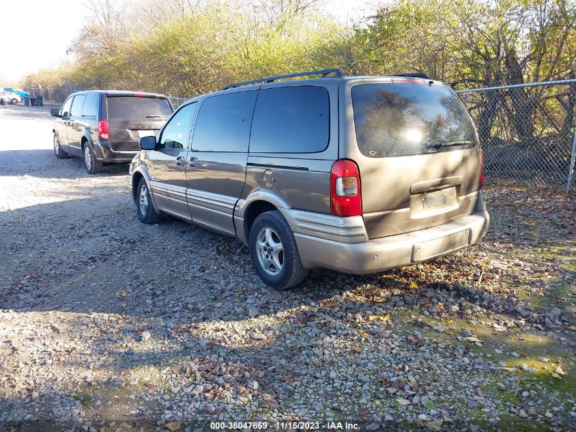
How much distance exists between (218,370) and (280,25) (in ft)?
53.3

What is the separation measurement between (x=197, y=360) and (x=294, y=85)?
2.51 metres

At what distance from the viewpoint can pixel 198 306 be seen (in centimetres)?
407

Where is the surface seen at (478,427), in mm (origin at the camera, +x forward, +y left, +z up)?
(2503, -1065, -1186)

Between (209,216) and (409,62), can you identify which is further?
(409,62)

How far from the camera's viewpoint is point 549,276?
4459mm

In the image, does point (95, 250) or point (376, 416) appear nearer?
point (376, 416)

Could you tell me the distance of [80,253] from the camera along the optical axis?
18.0ft

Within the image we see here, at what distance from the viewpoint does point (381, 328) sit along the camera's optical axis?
3.58m

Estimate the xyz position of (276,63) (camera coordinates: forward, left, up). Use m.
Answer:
(14.46, 0.39, 4.92)

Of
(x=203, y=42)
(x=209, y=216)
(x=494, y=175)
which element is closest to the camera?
(x=209, y=216)

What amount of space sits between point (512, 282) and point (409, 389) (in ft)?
6.87

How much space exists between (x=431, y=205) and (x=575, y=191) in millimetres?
5043

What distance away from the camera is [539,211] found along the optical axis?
6.74m

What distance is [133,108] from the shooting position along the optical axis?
1038 centimetres

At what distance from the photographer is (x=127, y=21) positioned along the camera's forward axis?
38418mm

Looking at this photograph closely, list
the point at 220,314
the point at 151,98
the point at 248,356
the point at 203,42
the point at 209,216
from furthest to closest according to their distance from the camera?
the point at 203,42 > the point at 151,98 > the point at 209,216 > the point at 220,314 > the point at 248,356

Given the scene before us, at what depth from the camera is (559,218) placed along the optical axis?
633cm

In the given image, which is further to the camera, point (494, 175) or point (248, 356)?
point (494, 175)

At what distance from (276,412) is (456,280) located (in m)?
2.49

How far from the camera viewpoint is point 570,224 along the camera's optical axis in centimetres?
602

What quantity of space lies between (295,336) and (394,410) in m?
1.06

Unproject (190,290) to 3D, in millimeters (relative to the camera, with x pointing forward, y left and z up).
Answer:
(4419, 968, -736)
